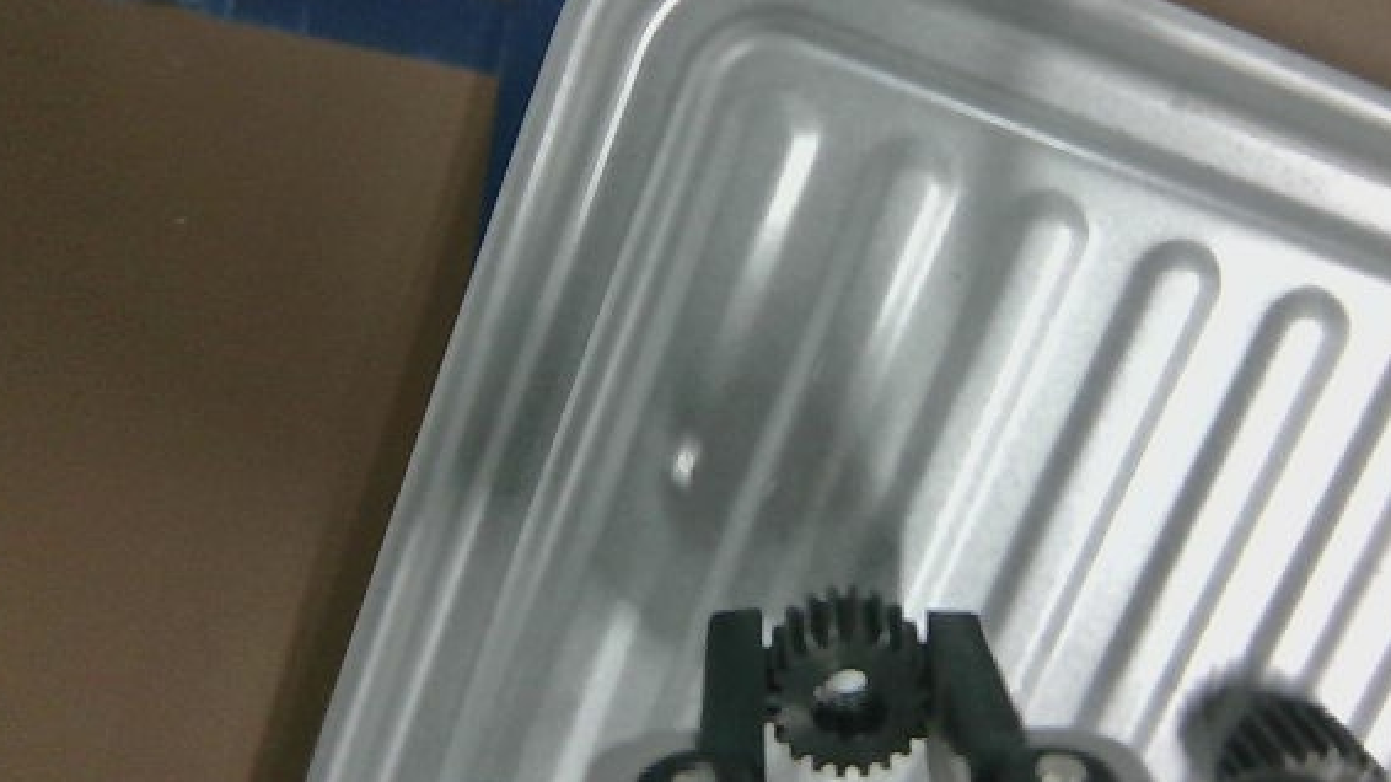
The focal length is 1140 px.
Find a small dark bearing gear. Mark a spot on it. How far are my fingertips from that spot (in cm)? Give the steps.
Where the fingertips would meet: at (843, 687), depth ≈ 16.0 cm
Small dark bearing gear: at (844, 657), depth ≈ 13.9 cm
Ahead = object depth - fingertip depth = 13.9 - 16.0 = -2.1 cm
Right of the fingertips ≈ -0.1 cm
Down from the fingertips ≈ -1.1 cm
Distance = √(ahead² + right² + down²) = √((-2.1)² + (-0.1)² + (-1.1)²) = 2.4 cm
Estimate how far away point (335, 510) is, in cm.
16.3
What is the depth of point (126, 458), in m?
0.160
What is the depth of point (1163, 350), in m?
0.161
